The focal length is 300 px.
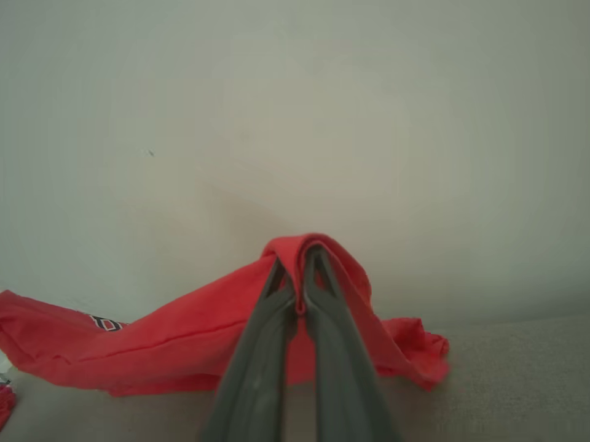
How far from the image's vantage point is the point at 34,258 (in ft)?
1.707

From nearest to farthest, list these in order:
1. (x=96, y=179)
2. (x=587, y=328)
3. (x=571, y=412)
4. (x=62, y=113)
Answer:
(x=571, y=412)
(x=587, y=328)
(x=62, y=113)
(x=96, y=179)

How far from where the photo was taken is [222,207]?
41.2 cm

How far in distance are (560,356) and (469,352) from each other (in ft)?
0.204

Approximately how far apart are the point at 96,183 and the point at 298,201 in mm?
273

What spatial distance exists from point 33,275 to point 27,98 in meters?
0.336

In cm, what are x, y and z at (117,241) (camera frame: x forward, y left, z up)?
(46.6, 26.7, -3.1)

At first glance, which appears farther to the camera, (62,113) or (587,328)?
(62,113)

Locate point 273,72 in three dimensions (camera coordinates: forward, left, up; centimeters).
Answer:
(29.8, 2.1, 14.7)

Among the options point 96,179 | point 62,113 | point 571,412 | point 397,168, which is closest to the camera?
point 571,412

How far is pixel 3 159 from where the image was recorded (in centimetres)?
42.1

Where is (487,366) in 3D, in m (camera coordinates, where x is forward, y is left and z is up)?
(0.214, -0.144, -0.110)

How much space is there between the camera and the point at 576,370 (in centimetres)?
19.3

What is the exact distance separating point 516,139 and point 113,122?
443mm

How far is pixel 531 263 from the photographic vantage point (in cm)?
35.8

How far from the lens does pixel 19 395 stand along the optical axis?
329 mm

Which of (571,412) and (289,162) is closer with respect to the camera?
(571,412)

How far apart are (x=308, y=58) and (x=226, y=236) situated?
25.9 cm

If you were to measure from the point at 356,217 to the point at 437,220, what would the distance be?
98 millimetres

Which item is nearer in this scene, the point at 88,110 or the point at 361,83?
the point at 361,83

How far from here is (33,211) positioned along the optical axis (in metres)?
0.462

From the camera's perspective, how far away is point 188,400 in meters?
0.278

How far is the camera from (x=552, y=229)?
0.328m
